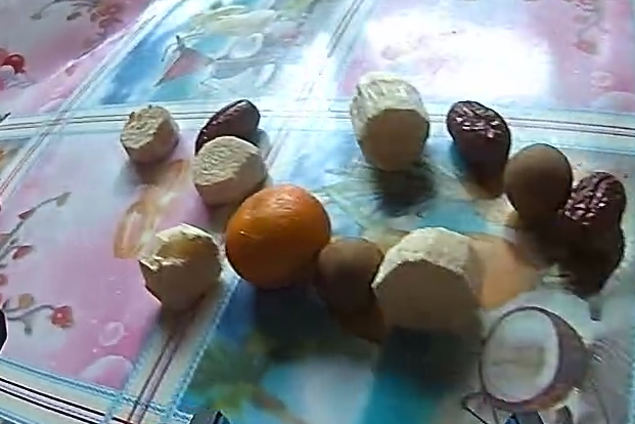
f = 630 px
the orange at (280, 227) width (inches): 1.1
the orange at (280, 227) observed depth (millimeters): 184
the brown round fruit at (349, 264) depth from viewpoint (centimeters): 17.9
